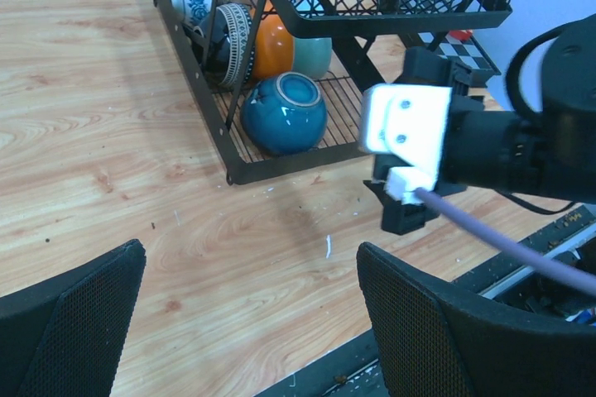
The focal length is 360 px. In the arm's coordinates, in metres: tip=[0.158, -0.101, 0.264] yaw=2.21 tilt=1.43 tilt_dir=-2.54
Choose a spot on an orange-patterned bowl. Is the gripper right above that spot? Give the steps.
Orange-patterned bowl: at (275, 39)
Spot straight below the gripper: (188, 348)
Gap right in the image ≈ 0.063 m
Gap up in the image ≈ 0.376 m
Image right, in the arm's axes = (cos(yaw), sin(yaw)) = (cos(2.21), sin(2.21)) = (-0.597, 0.803)
Image up, in the arm's axes = (-sin(yaw), cos(yaw)) = (-0.803, -0.597)
Move = gap right * image right + gap up * image up = 0.063 * (-0.597, 0.803) + 0.376 * (-0.803, -0.597) = (-0.340, -0.174) m
New position = tip + move = (0.158, -0.101) + (-0.340, -0.174) = (-0.182, -0.275) m
Distance to move = sqrt((-0.340)^2 + (-0.174)^2) = 0.382 m
Lined up (within 0.02 m)? 0.382 >= 0.02, so no
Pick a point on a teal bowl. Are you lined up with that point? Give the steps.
Teal bowl: at (282, 111)
Spot straight below the gripper: (188, 348)
Gap right in the image ≈ 0.077 m
Gap up in the image ≈ 0.265 m
Image right, in the arm's axes = (cos(yaw), sin(yaw)) = (cos(2.21), sin(2.21)) = (-0.597, 0.803)
Image up, in the arm's axes = (-sin(yaw), cos(yaw)) = (-0.803, -0.597)
Move = gap right * image right + gap up * image up = 0.077 * (-0.597, 0.803) + 0.265 * (-0.803, -0.597) = (-0.259, -0.096) m
New position = tip + move = (0.158, -0.101) + (-0.259, -0.096) = (-0.101, -0.197) m
Distance to move = sqrt((-0.259)^2 + (-0.096)^2) = 0.276 m
Lined up (within 0.02 m)? 0.276 >= 0.02, so no
